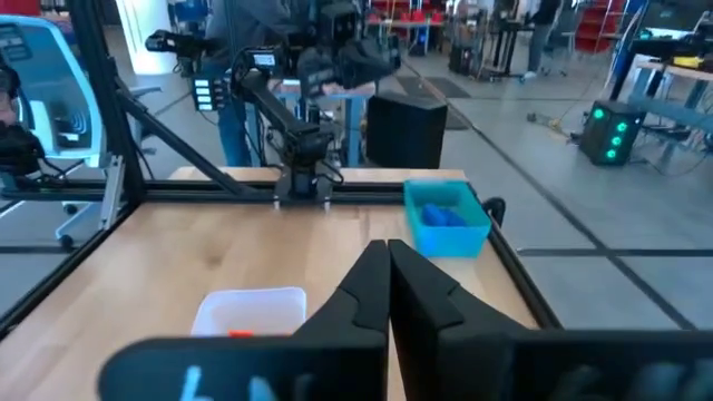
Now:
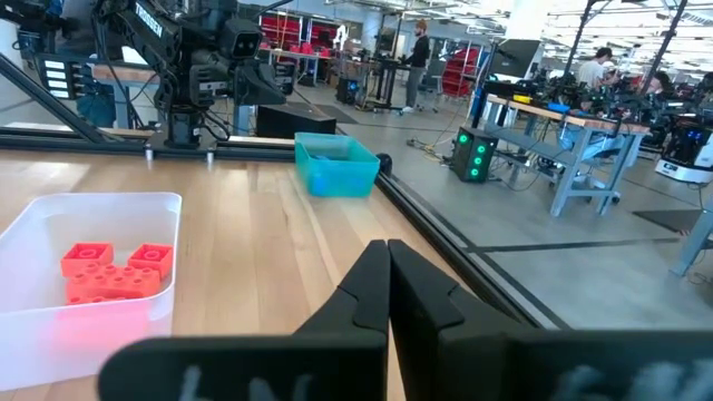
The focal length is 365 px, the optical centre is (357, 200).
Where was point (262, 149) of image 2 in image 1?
[373, 193]
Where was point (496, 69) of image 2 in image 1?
[651, 23]
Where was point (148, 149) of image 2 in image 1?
[276, 201]
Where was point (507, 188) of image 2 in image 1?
[656, 173]
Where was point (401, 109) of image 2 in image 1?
[522, 76]
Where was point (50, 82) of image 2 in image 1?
[199, 98]
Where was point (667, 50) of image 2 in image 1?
out of view
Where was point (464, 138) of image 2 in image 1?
[599, 113]
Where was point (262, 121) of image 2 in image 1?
[373, 111]
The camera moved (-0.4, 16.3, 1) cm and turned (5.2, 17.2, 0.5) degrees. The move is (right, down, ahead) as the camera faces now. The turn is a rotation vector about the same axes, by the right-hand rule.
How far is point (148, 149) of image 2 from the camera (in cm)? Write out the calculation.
In image 1: (276, 201)
Lens distortion: small
Corrected for the turn = (276, 201) rotated by (-5.2, -17.2, -0.5) degrees = (148, 238)
Disparity in y = 238 - 149 = 89 px
Pixels from centre = 238 - 200 = 38 px
Depth = (focal length · move down - pixels from centre · move ahead) / disparity = (365 · 16.3 - 38 · 1) / 89 = (5949.5 - 38) / 89 = 5911.5 / 89 = 66.4 cm
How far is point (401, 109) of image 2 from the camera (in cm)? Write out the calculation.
In image 1: (522, 76)
Lens distortion: small
Corrected for the turn = (522, 76) rotated by (-5.2, -17.2, -0.5) degrees = (399, 120)
Disparity in y = 120 - 109 = 11 px
Pixels from centre = 120 - 200 = -80 px
Depth = (focal length · move down - pixels from centre · move ahead) / disparity = (365 · 16.3 - (-80) · 1) / 11 = (5949.5 - (-80)) / 11 = 6029.5 / 11 = 548.1 cm
